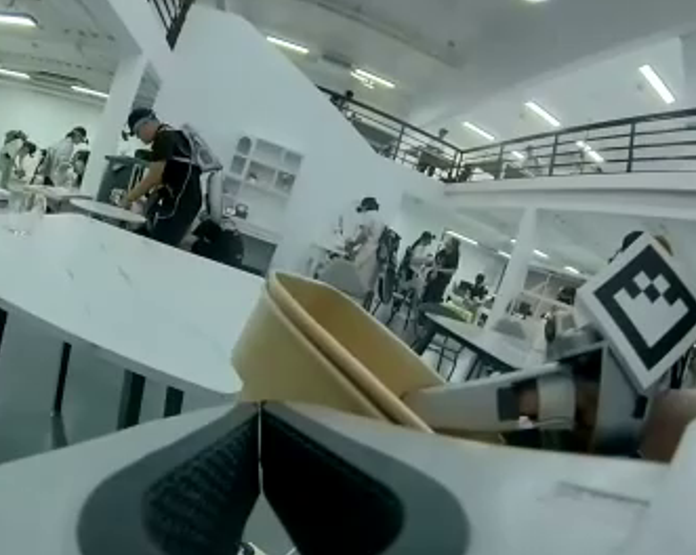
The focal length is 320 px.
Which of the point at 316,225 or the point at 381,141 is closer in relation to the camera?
the point at 316,225

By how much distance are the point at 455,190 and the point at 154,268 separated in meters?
6.74

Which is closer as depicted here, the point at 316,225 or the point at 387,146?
the point at 316,225

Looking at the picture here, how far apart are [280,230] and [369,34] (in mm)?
5486

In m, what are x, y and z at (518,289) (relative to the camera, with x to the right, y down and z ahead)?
(2.675, 0.199, 5.035)

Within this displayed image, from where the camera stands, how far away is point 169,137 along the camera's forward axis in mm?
1830

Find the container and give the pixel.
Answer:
(337,347)

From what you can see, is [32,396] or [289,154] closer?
[32,396]

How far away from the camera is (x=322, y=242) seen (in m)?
4.68

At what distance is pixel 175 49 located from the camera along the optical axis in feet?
11.56

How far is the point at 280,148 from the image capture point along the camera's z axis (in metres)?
4.19

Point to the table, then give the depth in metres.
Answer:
[85,286], 0.388 metres

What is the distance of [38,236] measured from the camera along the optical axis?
0.47 metres

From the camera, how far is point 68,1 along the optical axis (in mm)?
1838

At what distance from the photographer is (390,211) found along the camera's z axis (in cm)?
502.8

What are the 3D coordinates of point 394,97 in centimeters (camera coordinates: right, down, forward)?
(143.7, -472.4, 800.6)

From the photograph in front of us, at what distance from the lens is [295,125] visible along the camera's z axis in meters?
4.24

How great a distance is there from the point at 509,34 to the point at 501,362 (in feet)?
22.19

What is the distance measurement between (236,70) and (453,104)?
20.264 feet
